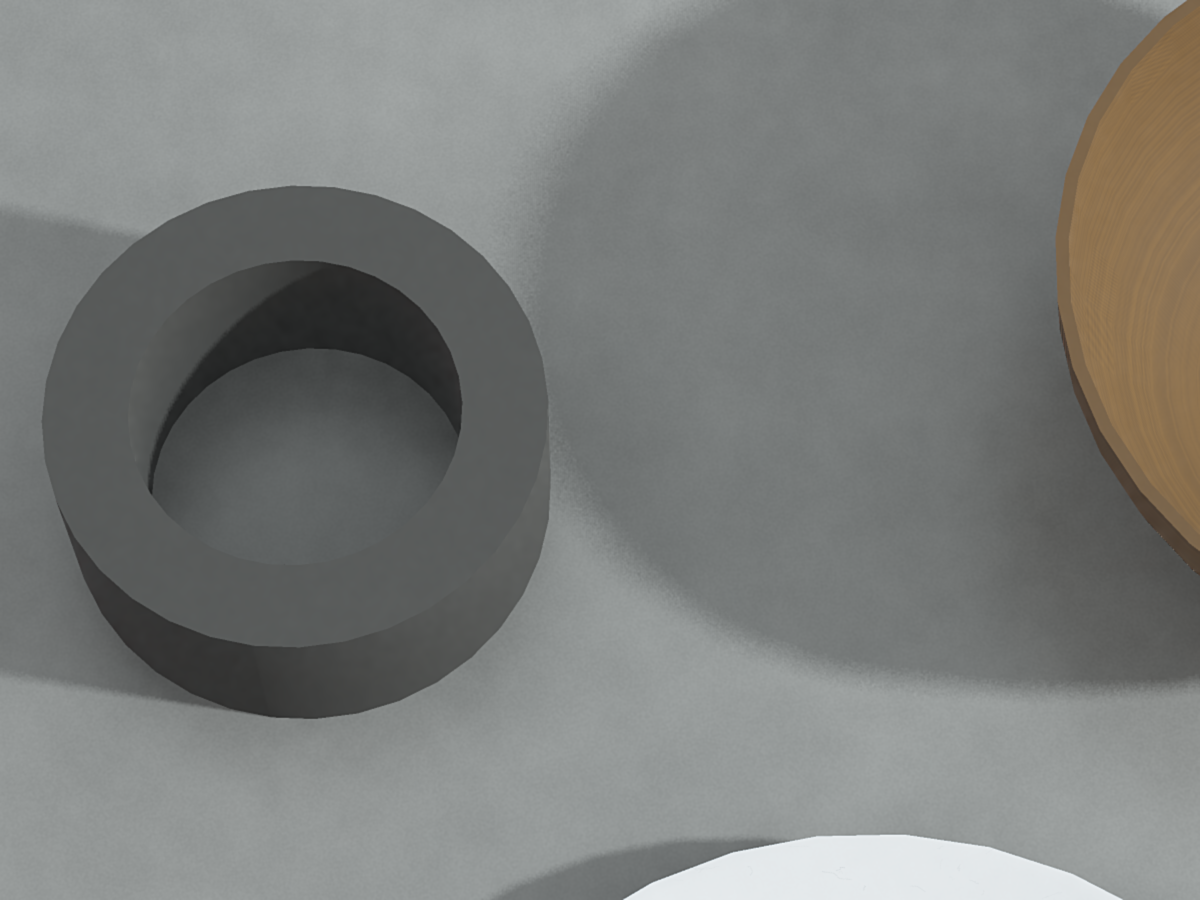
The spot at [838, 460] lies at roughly 86.1 centimeters from the camera.
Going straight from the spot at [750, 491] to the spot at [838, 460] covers 2.3 centimeters.
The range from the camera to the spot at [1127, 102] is 83.2 centimeters.
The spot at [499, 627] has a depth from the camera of 84.3 centimeters.
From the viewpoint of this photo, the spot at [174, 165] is 89.3 centimeters away.
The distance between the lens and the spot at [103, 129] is 89.7 centimeters.
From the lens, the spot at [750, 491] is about 85.8 centimeters away.
